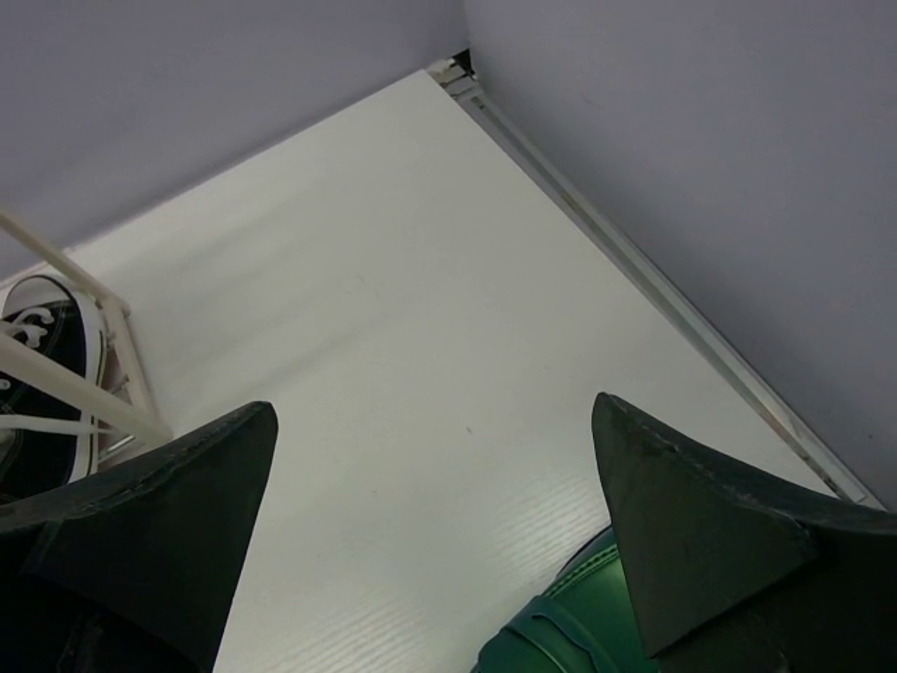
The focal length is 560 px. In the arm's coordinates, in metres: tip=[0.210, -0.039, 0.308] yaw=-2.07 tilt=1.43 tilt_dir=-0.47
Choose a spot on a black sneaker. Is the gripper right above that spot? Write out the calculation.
Black sneaker: pixel (48, 440)
Going straight down, the gripper lands at: (524, 581)
Gap right in the image ~ -0.360 m
Gap up in the image ~ 0.101 m
Image right, in the arm's axes = (cos(yaw), sin(yaw)) = (cos(-2.07), sin(-2.07)) = (-0.479, -0.878)
Image up, in the arm's axes = (-sin(yaw), cos(yaw)) = (0.878, -0.479)
Move = gap right * image right + gap up * image up = -0.360 * (-0.479, -0.878) + 0.101 * (0.878, -0.479) = (0.261, 0.268) m
New position = tip + move = (0.210, -0.039) + (0.261, 0.268) = (0.471, 0.229) m
Distance to move = sqrt(0.261**2 + 0.268**2) = 0.374 m
Lined up (within 0.02 m)? 0.374 >= 0.02, so no
